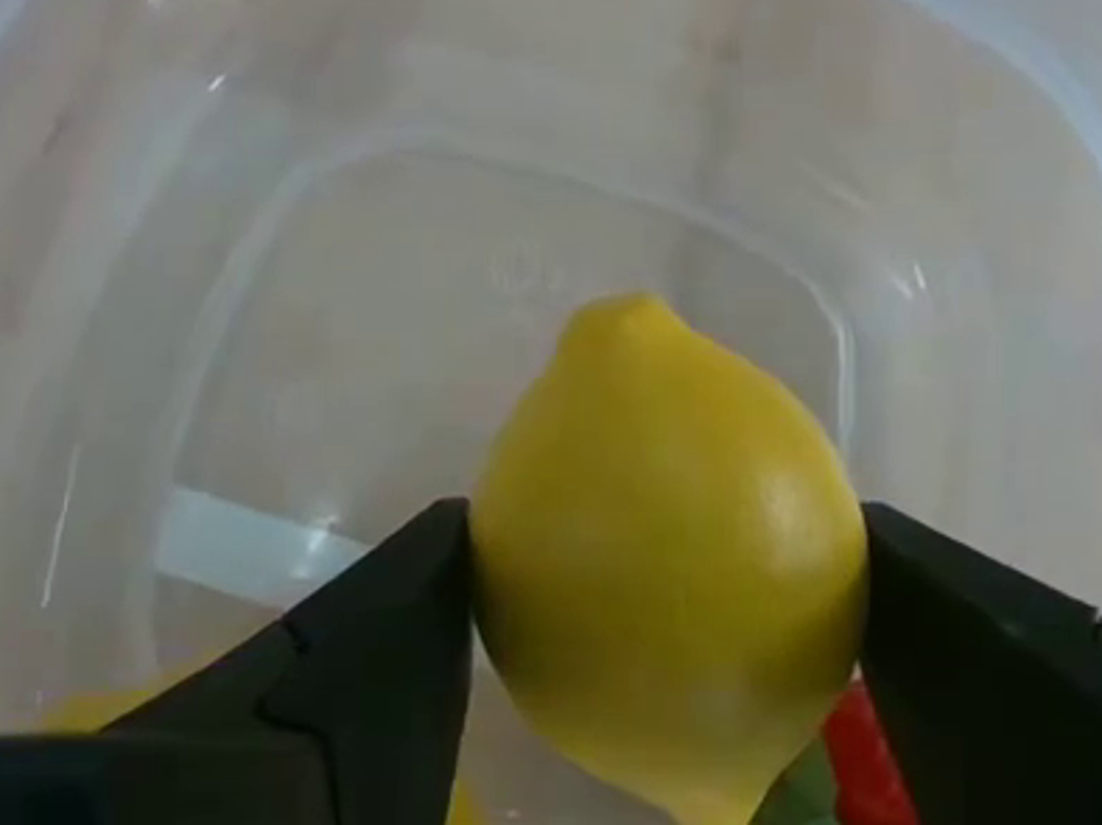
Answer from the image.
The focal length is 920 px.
Is the yellow lemon at pixel [669, 597] wider than 3.3 centimetres across? (yes/no) yes
Relative to the red-and-green berry at pixel [854, 781], which way is the yellow lemon at pixel [669, 597] in the photo: right or left? left
To reach the red-and-green berry at pixel [854, 781] in this image, which way should the yellow lemon at pixel [669, 597] go vertically? down
